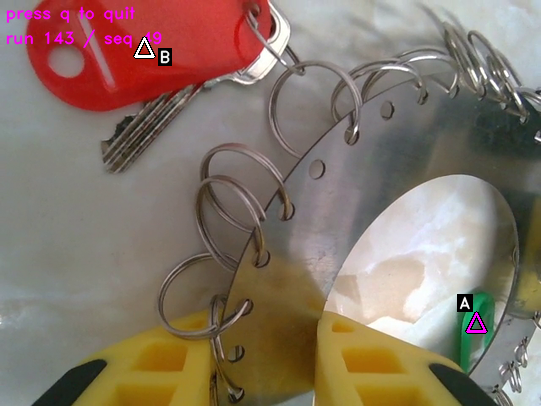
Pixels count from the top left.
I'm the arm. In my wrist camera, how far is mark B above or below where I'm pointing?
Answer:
Up by 7.1 cm
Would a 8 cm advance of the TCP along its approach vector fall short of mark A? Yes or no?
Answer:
No
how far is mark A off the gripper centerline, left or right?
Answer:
Right by 8.7 cm
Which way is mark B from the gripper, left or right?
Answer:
Left
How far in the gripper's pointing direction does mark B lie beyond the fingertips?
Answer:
About 0.5 cm
